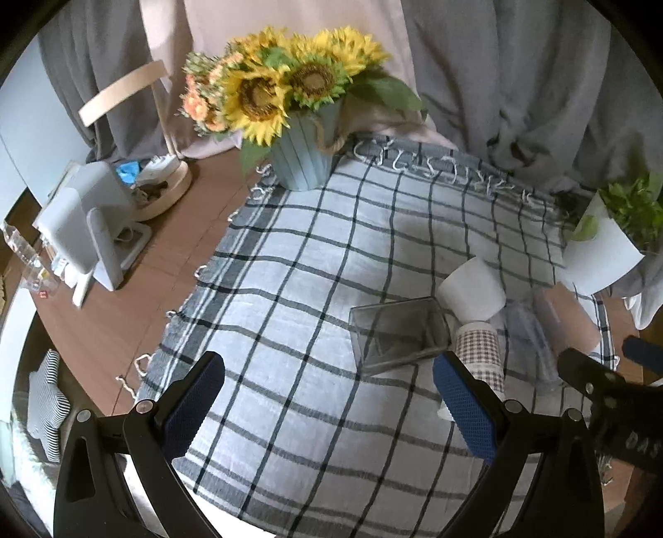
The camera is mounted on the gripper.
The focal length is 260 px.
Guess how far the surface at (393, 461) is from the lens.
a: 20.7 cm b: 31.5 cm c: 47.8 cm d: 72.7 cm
a
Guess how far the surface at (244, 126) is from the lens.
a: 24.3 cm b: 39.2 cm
a
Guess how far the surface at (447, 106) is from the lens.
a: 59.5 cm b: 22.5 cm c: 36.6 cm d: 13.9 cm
c
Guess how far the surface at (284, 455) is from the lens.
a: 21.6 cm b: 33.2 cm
a
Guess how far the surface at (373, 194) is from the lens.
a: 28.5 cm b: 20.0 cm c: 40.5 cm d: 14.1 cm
c
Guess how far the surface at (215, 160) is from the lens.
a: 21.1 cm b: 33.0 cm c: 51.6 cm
c
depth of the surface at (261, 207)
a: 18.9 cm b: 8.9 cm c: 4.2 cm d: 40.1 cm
d
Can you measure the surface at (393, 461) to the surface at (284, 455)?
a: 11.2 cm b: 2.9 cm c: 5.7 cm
a
